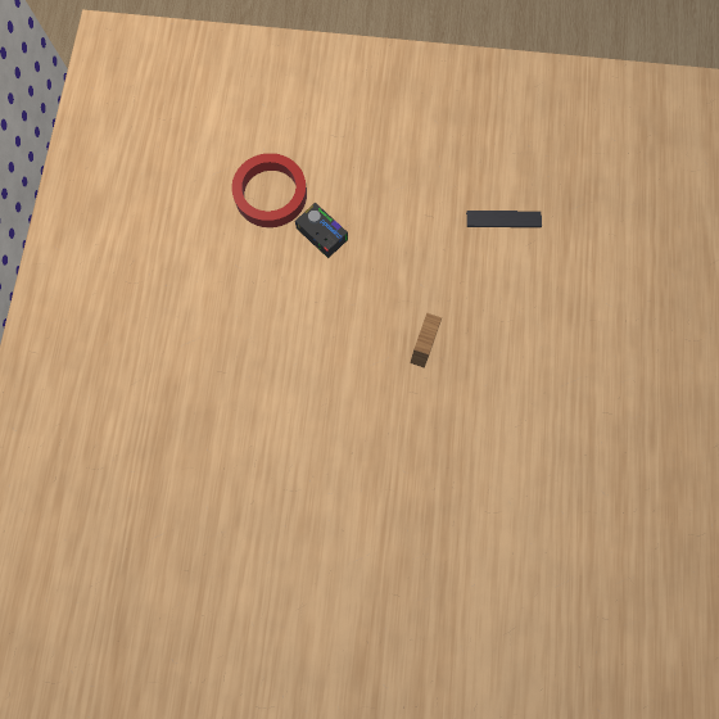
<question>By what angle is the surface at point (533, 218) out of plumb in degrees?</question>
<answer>Approximately 88°</answer>
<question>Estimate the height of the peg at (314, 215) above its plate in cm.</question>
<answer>Approximately 0.8 cm</answer>
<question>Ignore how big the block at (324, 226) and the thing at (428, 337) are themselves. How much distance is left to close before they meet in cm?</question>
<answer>Approximately 16.4 cm</answer>
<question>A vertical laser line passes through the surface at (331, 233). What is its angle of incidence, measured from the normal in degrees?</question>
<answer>Approximately 2°</answer>
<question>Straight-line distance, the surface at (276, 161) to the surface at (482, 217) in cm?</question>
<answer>Approximately 30.2 cm</answer>
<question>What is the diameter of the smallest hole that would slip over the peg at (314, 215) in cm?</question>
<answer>Approximately 1.7 cm</answer>
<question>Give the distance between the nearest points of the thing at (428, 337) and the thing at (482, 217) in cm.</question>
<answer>Approximately 16.4 cm</answer>
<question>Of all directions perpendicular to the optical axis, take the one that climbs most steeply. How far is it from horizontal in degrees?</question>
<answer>Approximately 15°</answer>
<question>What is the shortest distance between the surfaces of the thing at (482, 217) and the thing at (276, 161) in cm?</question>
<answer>Approximately 22.9 cm</answer>
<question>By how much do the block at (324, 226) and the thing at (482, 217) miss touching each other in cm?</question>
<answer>Approximately 16.9 cm</answer>
